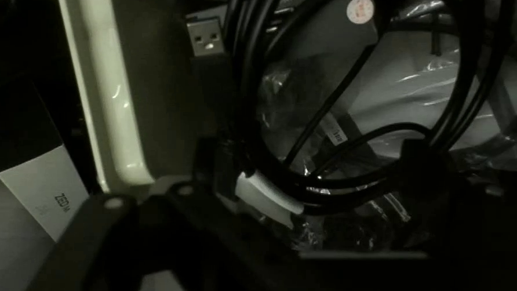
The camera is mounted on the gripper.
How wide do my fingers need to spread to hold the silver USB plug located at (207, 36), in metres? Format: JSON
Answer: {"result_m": 0.013}
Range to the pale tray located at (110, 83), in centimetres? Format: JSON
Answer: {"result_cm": 17.6}
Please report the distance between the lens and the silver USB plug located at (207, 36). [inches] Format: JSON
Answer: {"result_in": 6.9}
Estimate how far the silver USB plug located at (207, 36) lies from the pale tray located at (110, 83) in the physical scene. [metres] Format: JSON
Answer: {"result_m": 0.044}
